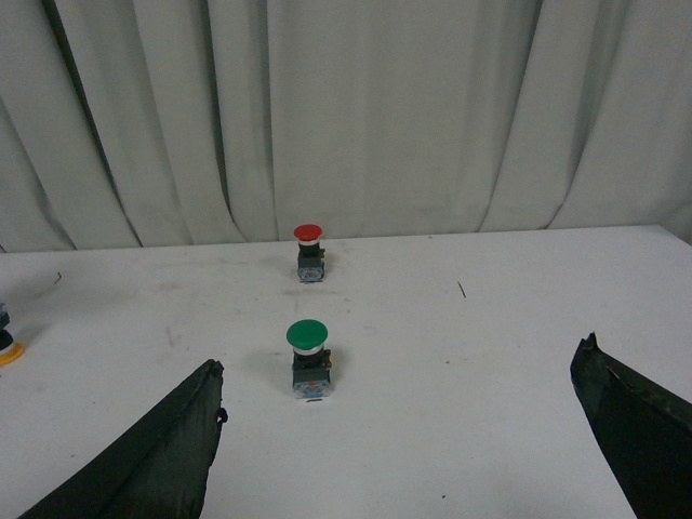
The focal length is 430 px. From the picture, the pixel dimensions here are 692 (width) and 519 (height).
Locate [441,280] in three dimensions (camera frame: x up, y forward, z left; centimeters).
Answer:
(-2.2, 60.9, -13.4)

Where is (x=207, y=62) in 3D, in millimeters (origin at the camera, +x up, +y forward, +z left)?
(264, 556, 182)

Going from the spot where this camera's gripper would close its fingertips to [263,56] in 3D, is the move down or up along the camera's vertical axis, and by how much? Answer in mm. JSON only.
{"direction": "up", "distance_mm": 291}

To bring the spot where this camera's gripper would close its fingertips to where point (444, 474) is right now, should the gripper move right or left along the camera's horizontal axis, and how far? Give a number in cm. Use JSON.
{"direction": "right", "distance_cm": 7.5}

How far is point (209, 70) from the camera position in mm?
563

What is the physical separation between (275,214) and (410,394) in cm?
37.5

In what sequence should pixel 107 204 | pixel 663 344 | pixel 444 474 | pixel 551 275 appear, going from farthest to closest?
pixel 107 204
pixel 551 275
pixel 663 344
pixel 444 474

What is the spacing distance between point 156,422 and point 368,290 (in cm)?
51.6

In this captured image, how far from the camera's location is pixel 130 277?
0.640 meters

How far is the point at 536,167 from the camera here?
0.650 meters

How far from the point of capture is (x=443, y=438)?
38.9 centimetres

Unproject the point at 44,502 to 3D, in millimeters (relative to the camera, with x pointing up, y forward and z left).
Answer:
(-37, 67, 47)

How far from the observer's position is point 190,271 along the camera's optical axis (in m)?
0.650

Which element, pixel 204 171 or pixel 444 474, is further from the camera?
pixel 204 171

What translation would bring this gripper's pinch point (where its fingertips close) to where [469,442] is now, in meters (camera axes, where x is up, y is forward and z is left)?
(-0.137, 0.284, -0.103)

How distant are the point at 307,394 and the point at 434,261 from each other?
31.3 cm

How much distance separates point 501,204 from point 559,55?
223 millimetres

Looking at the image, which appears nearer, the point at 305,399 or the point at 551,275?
the point at 305,399

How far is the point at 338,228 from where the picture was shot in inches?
28.00

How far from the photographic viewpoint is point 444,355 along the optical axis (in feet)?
1.577

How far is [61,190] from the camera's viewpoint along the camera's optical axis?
25.53 inches

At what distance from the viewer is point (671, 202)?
2.339ft

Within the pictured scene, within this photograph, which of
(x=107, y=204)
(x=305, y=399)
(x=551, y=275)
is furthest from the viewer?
(x=107, y=204)

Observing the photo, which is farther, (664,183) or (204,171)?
(664,183)

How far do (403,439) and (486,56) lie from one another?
0.487 meters

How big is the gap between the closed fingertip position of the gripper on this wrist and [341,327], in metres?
0.432

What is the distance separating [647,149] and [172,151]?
70.1 cm
